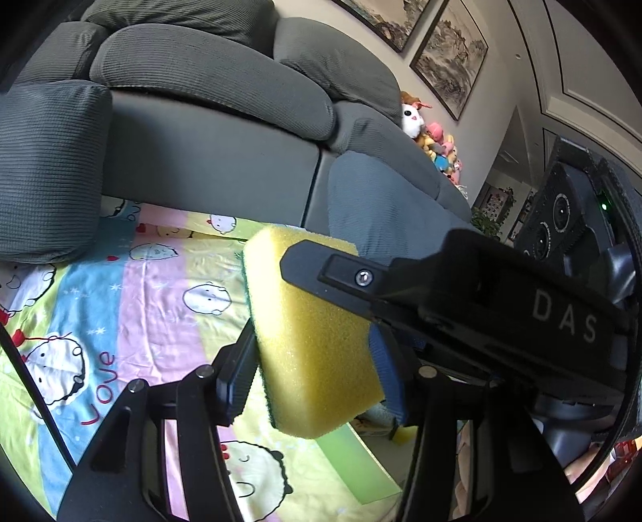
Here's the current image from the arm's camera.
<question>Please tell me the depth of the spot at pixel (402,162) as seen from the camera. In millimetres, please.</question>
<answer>Estimated at 830 mm.</answer>
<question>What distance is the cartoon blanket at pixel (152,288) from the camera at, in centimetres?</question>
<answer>Roughly 31.5 cm.</answer>
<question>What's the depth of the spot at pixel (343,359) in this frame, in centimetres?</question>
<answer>It's 10.0 cm away.</answer>
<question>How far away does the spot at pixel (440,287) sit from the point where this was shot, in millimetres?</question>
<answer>I'd estimate 35 mm.</answer>
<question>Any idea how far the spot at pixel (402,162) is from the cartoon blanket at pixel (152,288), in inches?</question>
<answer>About 34.1 in, straight-line.</answer>
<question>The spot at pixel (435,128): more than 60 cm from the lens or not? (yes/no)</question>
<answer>yes</answer>
